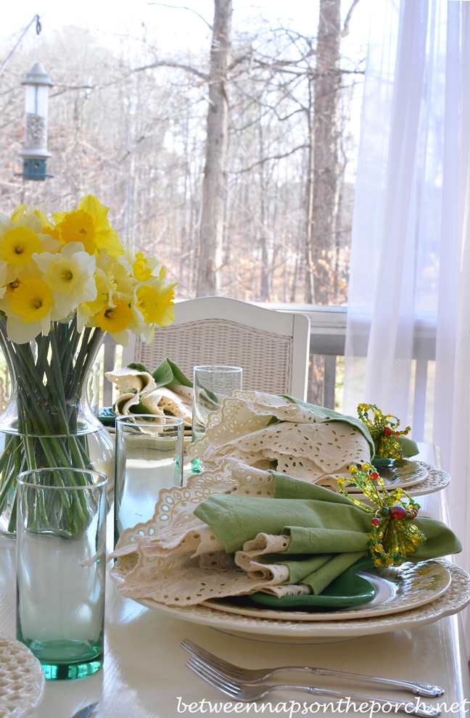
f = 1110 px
please estimate depth for point column 332, row 564
=> 34.7 inches
What depth does the camera see the clear drinking glass near column 62, row 568 at?
=> 30.9 inches
Estimate the distance between the camera and the white dinner plate near column 386, row 600.
=> 34.8 inches
distance from camera to the folded napkin near column 252, row 539?
=> 34.4 inches
Distance of the clear drinking glass near column 62, row 568 relative to the white dinner plate near column 386, row 600?
=> 10.5 inches
